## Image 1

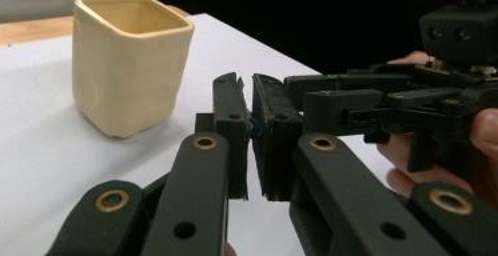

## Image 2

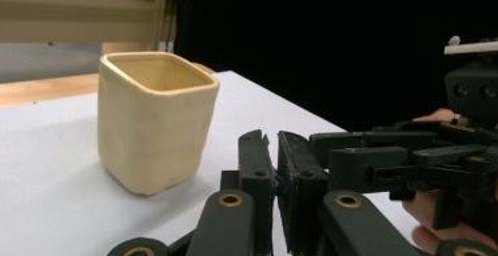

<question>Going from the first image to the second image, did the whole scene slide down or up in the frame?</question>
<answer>Down.</answer>
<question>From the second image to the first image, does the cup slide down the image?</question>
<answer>No.</answer>
